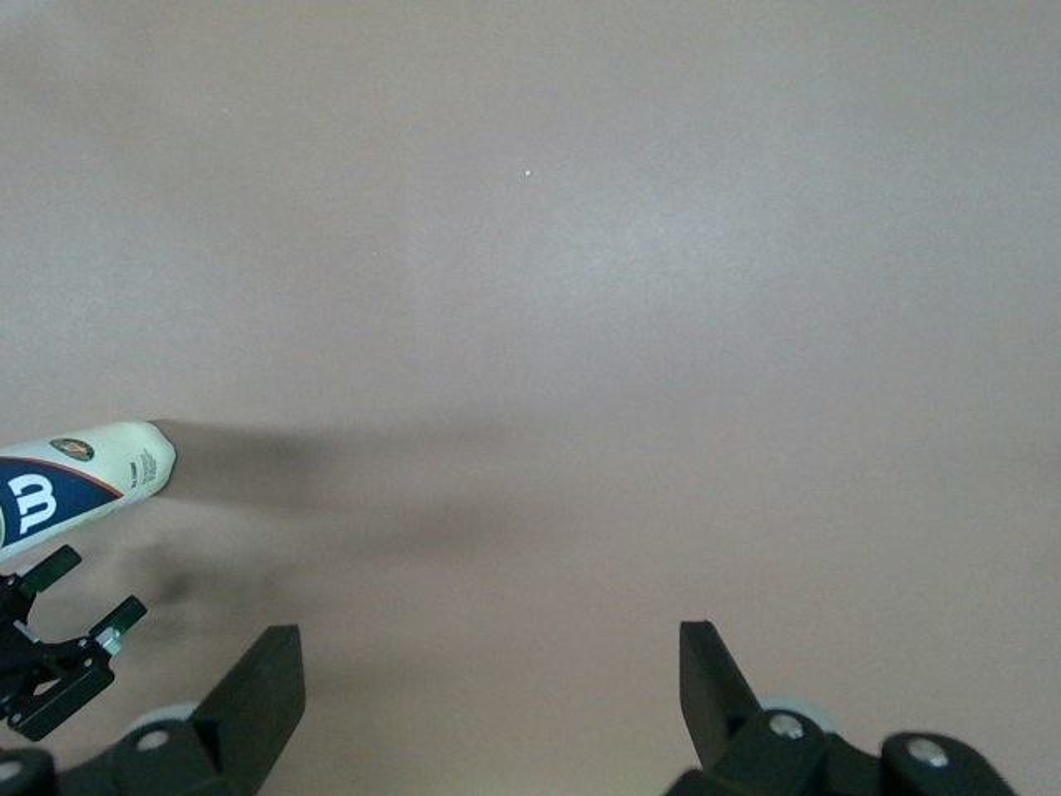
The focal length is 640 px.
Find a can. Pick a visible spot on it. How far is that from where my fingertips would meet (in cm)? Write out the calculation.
Where the fingertips would meet: pixel (492, 634), depth: about 16.4 cm
Can: pixel (68, 480), depth: about 45.2 cm
Ahead = object depth - fingertip depth = 45.2 - 16.4 = 28.8 cm
Right of the fingertips: about -32.1 cm
Down from the fingertips: about -0.3 cm
Straight-line distance = sqrt(ahead^2 + right^2 + down^2) = sqrt(28.8^2 + (-32.1)^2 + (-0.3)^2) = 43.1 cm
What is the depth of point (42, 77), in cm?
56.0
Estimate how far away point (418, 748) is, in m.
0.628
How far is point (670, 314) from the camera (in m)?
0.581
